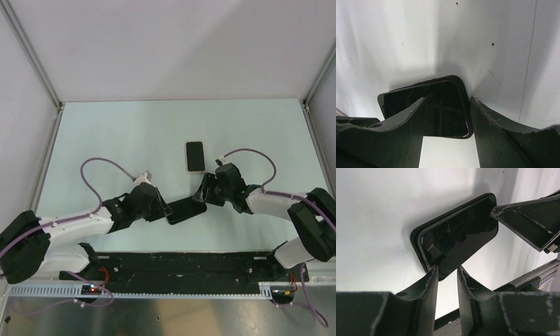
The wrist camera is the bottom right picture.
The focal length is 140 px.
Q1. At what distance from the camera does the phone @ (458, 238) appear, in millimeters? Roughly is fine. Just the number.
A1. 188

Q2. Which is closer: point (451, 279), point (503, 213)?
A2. point (503, 213)

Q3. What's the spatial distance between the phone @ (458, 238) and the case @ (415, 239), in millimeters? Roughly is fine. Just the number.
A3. 59

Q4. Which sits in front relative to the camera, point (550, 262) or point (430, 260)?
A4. point (430, 260)

